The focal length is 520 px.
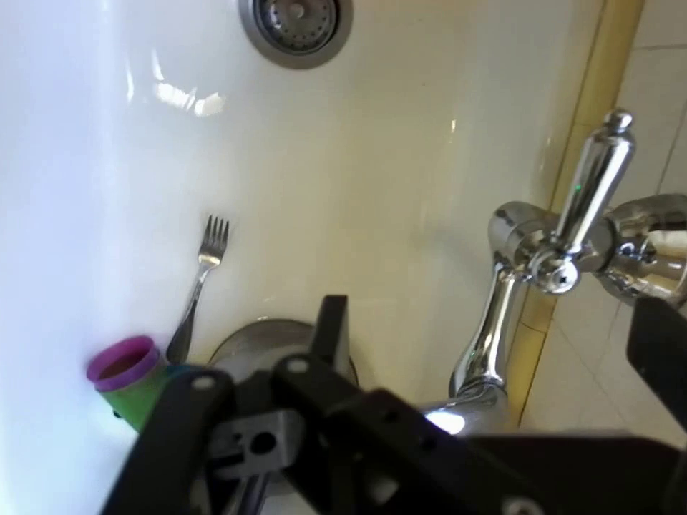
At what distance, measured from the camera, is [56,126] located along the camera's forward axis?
0.569m

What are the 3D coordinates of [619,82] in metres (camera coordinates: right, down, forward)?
(0.222, -0.141, 0.406)

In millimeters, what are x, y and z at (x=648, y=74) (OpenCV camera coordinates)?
(216, -129, 355)

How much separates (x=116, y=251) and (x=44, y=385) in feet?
0.594

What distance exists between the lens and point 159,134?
61.3 centimetres

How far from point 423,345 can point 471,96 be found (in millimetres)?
324

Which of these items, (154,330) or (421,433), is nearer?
(421,433)

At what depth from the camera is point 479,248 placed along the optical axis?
2.019ft

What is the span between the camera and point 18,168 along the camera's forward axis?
54.2cm

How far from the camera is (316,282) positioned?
2.217 feet

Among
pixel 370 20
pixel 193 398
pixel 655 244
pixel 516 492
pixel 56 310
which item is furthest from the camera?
pixel 56 310

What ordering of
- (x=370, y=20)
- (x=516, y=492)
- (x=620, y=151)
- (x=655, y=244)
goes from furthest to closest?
(x=370, y=20), (x=655, y=244), (x=620, y=151), (x=516, y=492)

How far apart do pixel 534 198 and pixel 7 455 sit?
640mm

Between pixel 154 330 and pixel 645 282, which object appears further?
pixel 154 330

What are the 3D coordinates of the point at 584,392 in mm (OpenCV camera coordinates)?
(180, 101, 378)

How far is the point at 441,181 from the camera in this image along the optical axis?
24.48 inches

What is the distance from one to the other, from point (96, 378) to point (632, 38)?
2.224 feet

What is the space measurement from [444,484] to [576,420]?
36.3cm

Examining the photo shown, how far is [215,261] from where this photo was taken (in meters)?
0.668

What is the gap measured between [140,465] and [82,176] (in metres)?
0.596

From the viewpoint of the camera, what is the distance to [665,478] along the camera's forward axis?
0.262 feet

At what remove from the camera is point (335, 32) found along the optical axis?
57.0 centimetres

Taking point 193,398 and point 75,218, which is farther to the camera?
point 75,218
